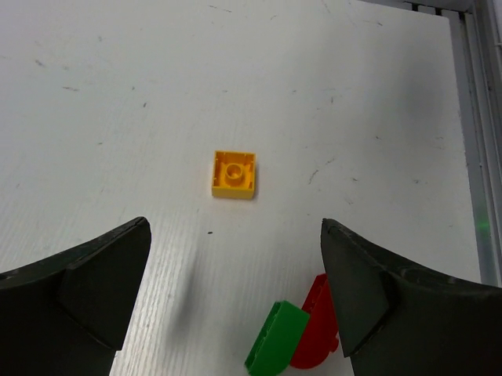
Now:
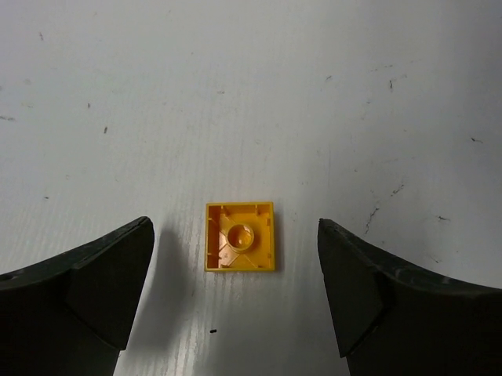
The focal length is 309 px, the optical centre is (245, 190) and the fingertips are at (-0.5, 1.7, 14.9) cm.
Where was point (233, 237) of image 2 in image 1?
[230, 171]
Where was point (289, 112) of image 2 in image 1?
[268, 109]
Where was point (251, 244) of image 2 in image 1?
[240, 176]
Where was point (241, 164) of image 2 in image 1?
[235, 135]
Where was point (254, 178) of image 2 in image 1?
[243, 144]
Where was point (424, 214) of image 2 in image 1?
[345, 176]
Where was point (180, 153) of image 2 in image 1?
[195, 125]
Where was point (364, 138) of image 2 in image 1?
[313, 129]
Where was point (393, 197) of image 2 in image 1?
[327, 164]
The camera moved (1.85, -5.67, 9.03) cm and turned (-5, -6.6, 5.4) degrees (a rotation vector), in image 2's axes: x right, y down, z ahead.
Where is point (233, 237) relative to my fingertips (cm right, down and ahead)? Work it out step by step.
Match in image 1: (230, 171)
Lens distortion: small
With the camera's turn undone = (230, 171) rotated by (5, 6.6, -5.4) degrees = (263, 144)
Shift in y = 144 - 237 = -93 px
Pixels from centre = 144 - 190 = -46 px
Depth = (focal length * move down - pixels from centre * move ahead) / shift = (309 * (-5.67) - (-46) * 9.03) / (-93) = (-1752.03 - (-415.38)) / (-93) = -1336.65 / (-93) = 14.4 cm
Right of the camera = (x - centre x) * depth / focal length = (233 - 245) * 14.4 / 309 = -0.6 cm
Down from the camera = (y - centre y) * depth / focal length = (237 - 190) * 14.4 / 309 = 2.2 cm
From the fingertips = (right, down, depth) - fingertips = (-0.6, 2.2, 14.4) - (-0.5, 1.7, 14.9) = (-0.1, 0.5, -0.5) cm
Between the fingers? yes
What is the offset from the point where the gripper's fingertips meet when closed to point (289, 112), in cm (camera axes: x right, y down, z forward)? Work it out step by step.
Match in image 1: (268, 109)
Lens distortion: small
With the camera's turn undone = (268, 109) rotated by (5, 6.6, -5.4) degrees = (296, 74)
Shift in y = 74 - 112 = -38 px
Pixels from centre = 74 - 190 = -116 px
Depth = (focal length * move down - pixels from centre * move ahead) / shift = (309 * (-5.67) - (-116) * 9.03) / (-38) = (-1752.03 - (-1047.48)) / (-38) = -704.55 / (-38) = 18.5 cm
Right of the camera = (x - centre x) * depth / focal length = (289 - 245) * 18.5 / 309 = 2.6 cm
Down from the camera = (y - centre y) * depth / focal length = (112 - 190) * 18.5 / 309 = -4.7 cm
From the fingertips = (right, down, depth) - fingertips = (2.6, -4.7, 18.5) - (-0.5, 1.7, 14.9) = (3.1, -6.4, 3.6) cm
Between the fingers? no
